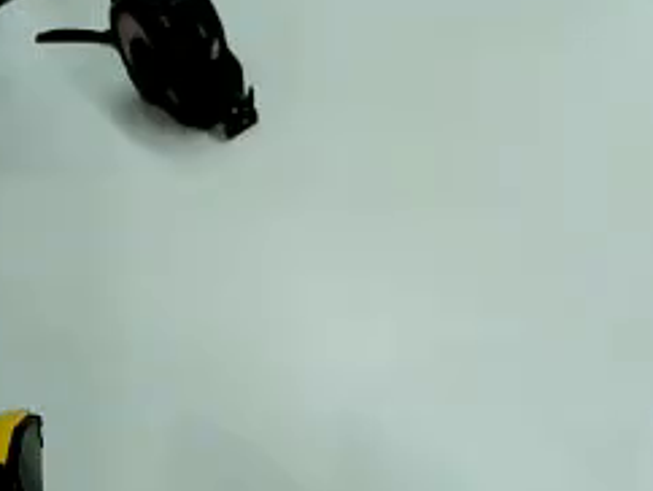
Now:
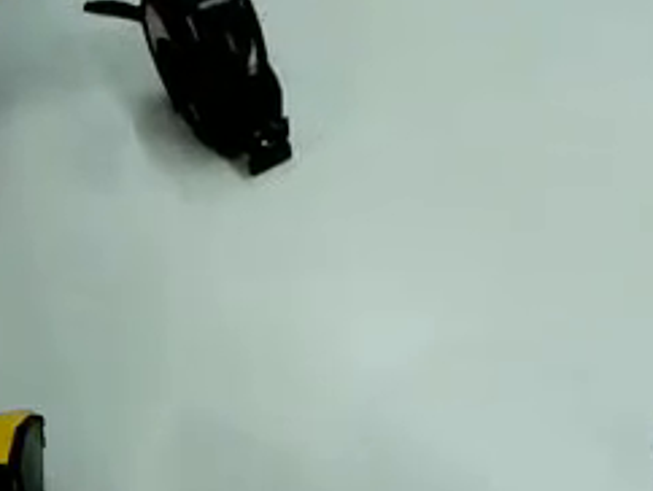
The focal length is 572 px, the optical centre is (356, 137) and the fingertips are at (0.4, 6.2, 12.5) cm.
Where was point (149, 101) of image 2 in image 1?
[120, 98]
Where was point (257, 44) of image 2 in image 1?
[218, 33]
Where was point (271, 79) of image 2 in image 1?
[232, 60]
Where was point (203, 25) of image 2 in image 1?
[176, 19]
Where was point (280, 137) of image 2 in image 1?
[247, 104]
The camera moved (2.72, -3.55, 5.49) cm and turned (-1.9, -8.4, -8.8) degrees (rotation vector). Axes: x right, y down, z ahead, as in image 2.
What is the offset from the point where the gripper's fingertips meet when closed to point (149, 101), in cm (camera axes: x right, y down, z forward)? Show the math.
Match in image 1: (120, 98)
Lens distortion: noticeable, but triangulation still works here
Corrected for the turn = (120, 98) rotated by (1.9, 8.4, 8.8) degrees = (222, 53)
Parallax in x = 222 - 149 = 73 px
Pixels from centre = 222 - 356 = -134 px
Depth = (focal length × move right - pixels from centre × move ahead) / parallax = (572 × 2.72 - (-134) × 5.49) / 73 = (1555.84 - (-735.66)) / 73 = 2291.5 / 73 = 31.4 cm
Right of the camera ≈ -12.0 cm
Down from the camera ≈ -2.1 cm
Offset = (right, down, depth) - fingertips = (-12.0, -2.1, 31.4) - (0.4, 6.2, 12.5) = (-12.4, -8.3, 18.9) cm
Between the fingers? no
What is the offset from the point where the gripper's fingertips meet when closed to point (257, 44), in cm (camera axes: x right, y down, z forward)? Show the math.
Match in image 1: (218, 33)
Lens distortion: small
Corrected for the turn = (218, 33) rotated by (1.9, 8.4, 8.8) degrees = (322, 3)
Parallax in x = 322 - 257 = 65 px
Pixels from centre = 322 - 356 = -34 px
Depth = (focal length × move right - pixels from centre × move ahead) / parallax = (572 × 2.72 - (-34) × 5.49) / 65 = (1555.84 - (-186.66)) / 65 = 1742.5 / 65 = 26.8 cm
Right of the camera ≈ -4.8 cm
Down from the camera ≈ -4.5 cm
Offset = (right, down, depth) - fingertips = (-4.8, -4.5, 26.8) - (0.4, 6.2, 12.5) = (-5.2, -10.7, 14.3) cm
Between the fingers? no
